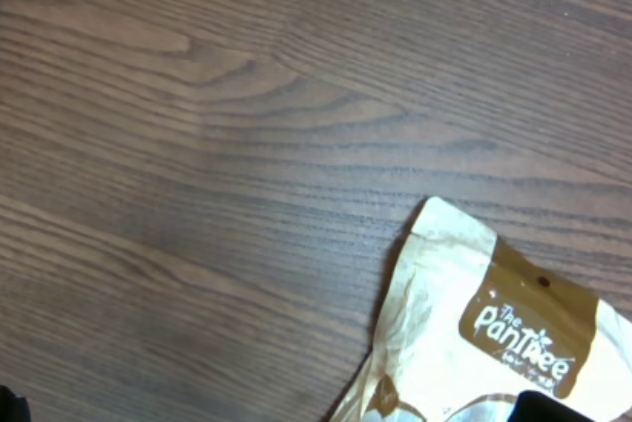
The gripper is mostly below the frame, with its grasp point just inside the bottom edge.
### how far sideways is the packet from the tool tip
12.3 centimeters to the right.

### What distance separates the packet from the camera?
About 25.8 centimeters from the camera.

